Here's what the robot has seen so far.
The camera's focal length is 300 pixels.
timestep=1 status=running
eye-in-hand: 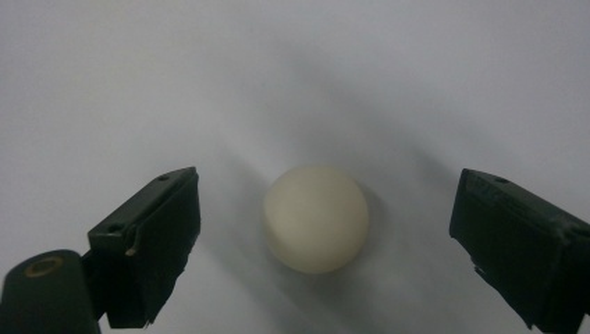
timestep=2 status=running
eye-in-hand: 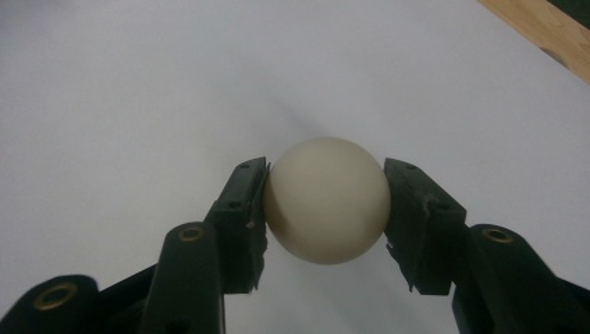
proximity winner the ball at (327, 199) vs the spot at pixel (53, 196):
the ball at (327, 199)
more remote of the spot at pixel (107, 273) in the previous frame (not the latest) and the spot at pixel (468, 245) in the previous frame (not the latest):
the spot at pixel (468, 245) in the previous frame (not the latest)
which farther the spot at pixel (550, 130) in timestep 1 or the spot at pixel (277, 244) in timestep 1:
the spot at pixel (550, 130) in timestep 1
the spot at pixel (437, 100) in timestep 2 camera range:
265 mm
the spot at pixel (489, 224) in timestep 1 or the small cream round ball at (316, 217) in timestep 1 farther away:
the small cream round ball at (316, 217) in timestep 1
